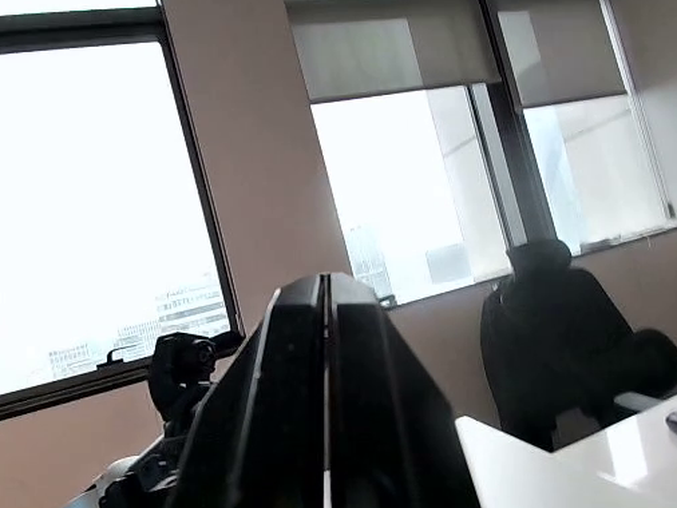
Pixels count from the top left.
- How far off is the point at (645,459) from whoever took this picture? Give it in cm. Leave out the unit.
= 63.9
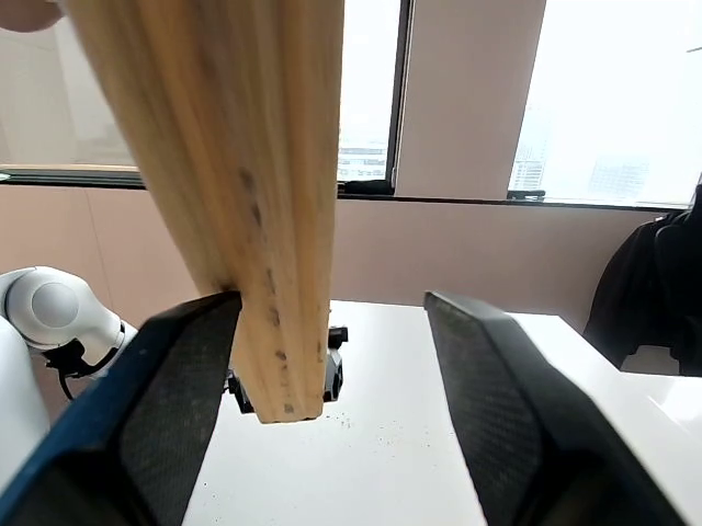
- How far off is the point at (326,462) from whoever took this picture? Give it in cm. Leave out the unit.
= 47.7
